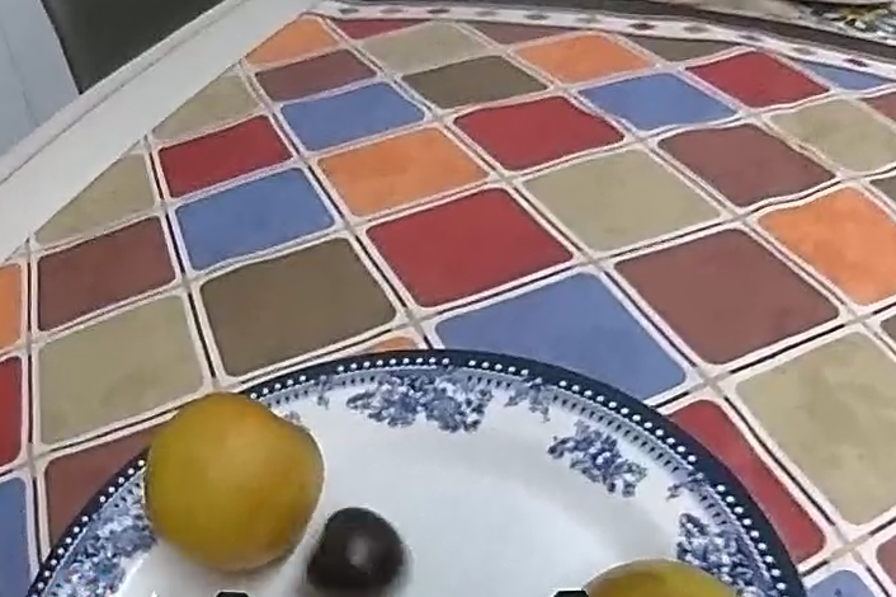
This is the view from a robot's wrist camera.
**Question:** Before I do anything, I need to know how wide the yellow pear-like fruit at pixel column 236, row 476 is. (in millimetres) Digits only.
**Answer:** 48

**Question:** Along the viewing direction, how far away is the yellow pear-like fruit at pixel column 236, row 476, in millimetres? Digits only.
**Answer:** 195

